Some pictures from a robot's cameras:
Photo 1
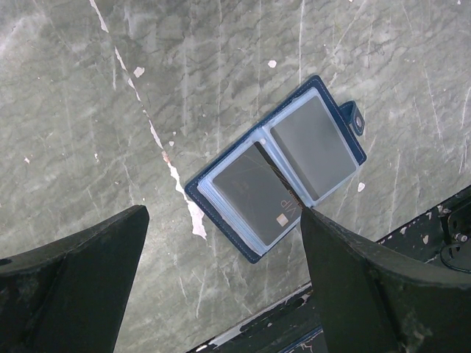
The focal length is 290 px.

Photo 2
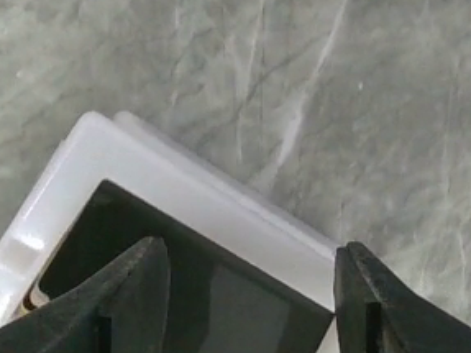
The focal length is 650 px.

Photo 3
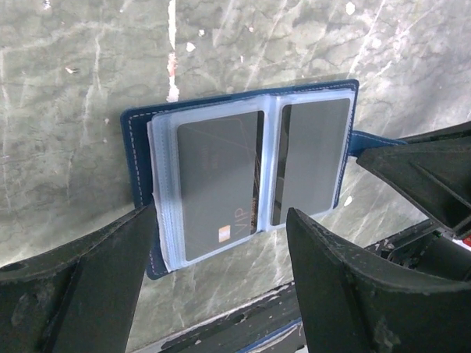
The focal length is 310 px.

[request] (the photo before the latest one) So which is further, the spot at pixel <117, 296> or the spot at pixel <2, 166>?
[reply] The spot at pixel <2, 166>
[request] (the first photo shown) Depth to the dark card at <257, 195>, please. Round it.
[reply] 26 centimetres
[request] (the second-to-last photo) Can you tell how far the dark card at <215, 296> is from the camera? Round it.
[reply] 20 centimetres
